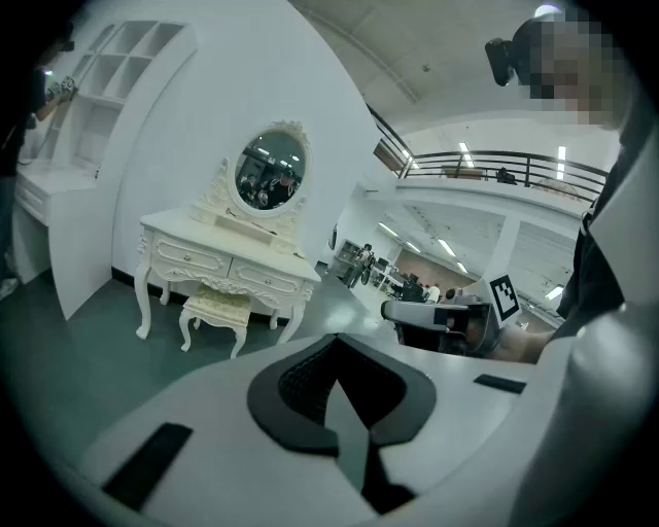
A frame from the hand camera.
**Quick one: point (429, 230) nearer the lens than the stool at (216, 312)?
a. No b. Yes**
a

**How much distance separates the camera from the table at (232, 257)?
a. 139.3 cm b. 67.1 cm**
b

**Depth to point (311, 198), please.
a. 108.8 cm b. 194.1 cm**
a

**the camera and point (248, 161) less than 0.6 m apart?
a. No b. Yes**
a

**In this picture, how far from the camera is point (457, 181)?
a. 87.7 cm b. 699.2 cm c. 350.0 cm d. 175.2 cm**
d

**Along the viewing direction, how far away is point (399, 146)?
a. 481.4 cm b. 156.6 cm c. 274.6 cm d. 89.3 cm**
c

